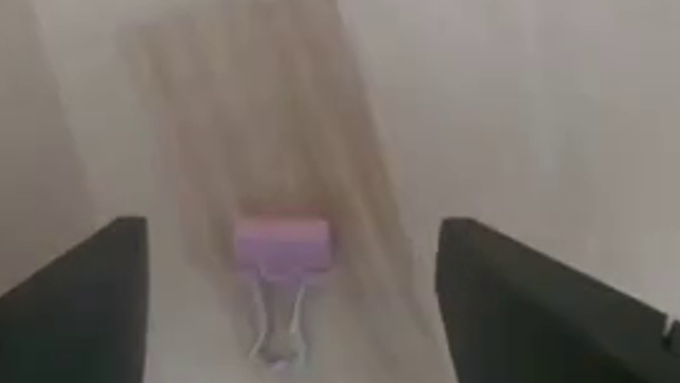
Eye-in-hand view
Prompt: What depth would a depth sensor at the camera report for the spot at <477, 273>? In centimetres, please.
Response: 9.6

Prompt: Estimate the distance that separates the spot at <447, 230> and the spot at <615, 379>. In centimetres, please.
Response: 3.9

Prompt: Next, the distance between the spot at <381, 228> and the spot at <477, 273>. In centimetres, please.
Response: 3.7

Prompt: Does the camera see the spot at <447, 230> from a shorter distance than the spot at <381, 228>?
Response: yes

